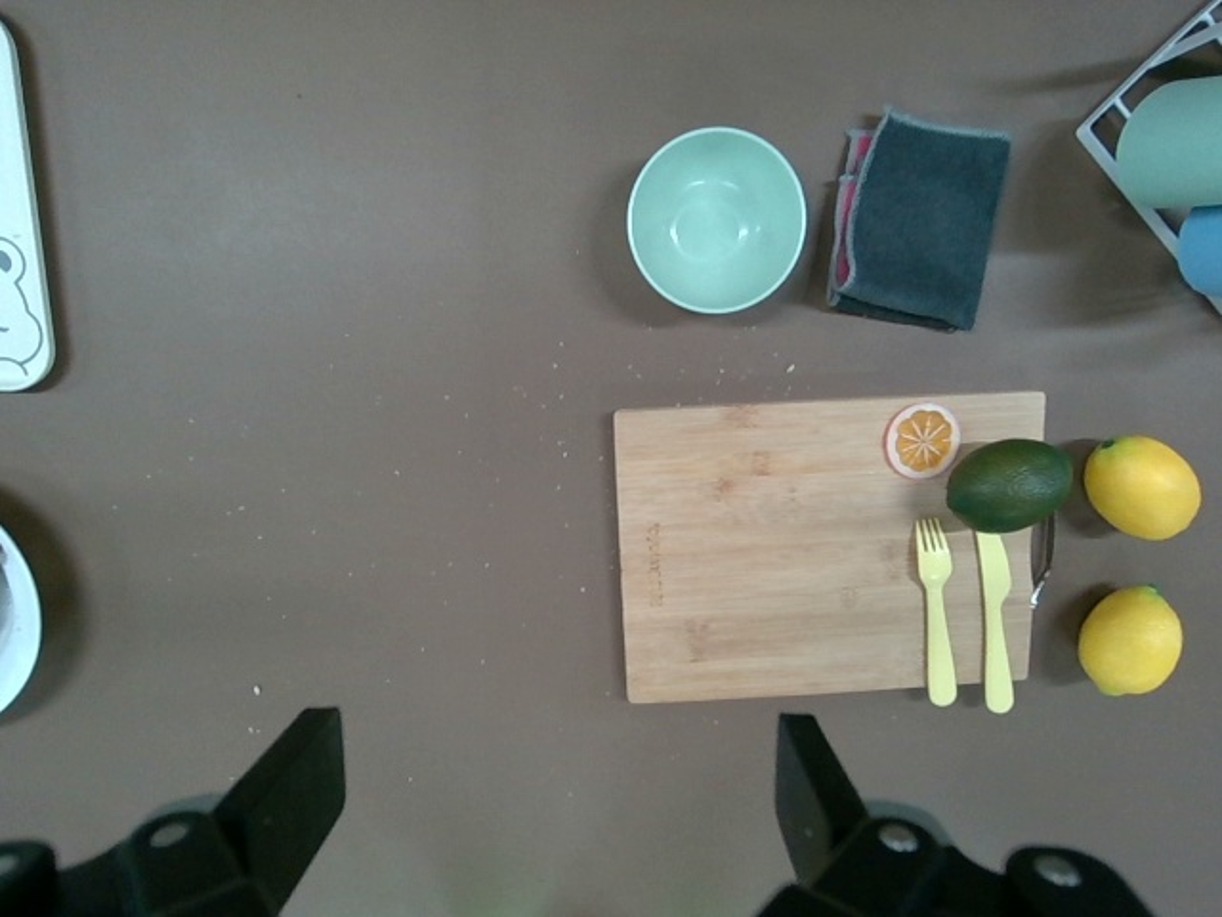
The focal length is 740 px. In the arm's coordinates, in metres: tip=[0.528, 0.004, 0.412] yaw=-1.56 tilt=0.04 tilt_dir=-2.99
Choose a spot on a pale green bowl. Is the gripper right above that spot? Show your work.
Pale green bowl: pixel (718, 201)
Going straight down, the gripper lands at: (593, 455)
Error right in the image ≈ 0.092 m
Error up in the image ≈ 0.183 m
Image right, in the arm's axes = (cos(yaw), sin(yaw)) = (cos(-1.56), sin(-1.56)) = (0.011, -1.000)
Image up, in the arm's axes = (-sin(yaw), cos(yaw)) = (1.000, 0.011)
Move = error right · image right + error up · image up = 0.092 · (0.011, -1.000) + 0.183 · (1.000, 0.011) = (0.184, -0.090) m
Target = tip + move = (0.528, 0.004) + (0.184, -0.090) = (0.712, -0.086) m
Length of the move = √(0.184² + (-0.090)²) = 0.205 m
Lined up (within 0.02 m)? 0.205 ≥ 0.02, so no
